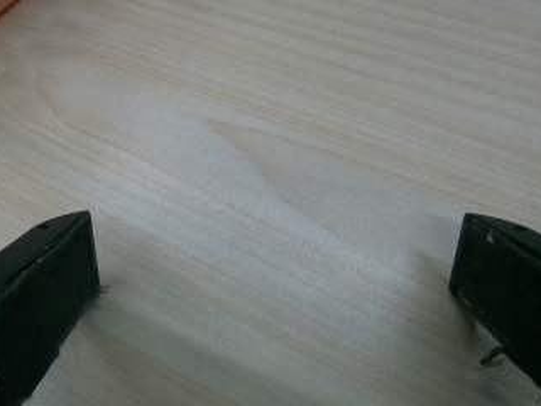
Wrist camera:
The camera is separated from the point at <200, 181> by 115 millimeters.
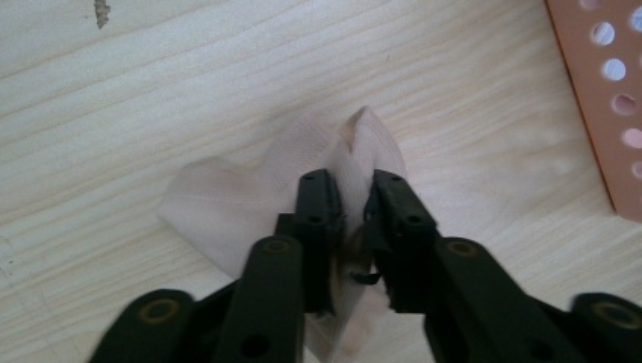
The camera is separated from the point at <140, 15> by 134 millimeters.
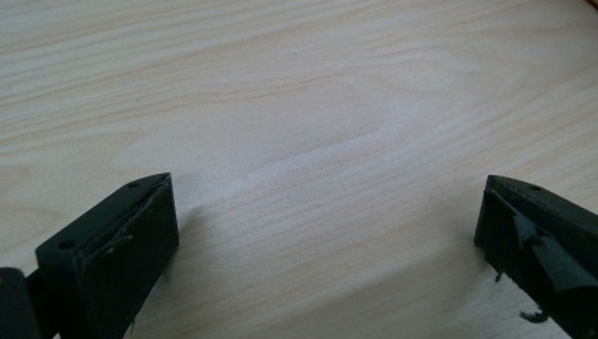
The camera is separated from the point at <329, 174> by 105 millimeters.
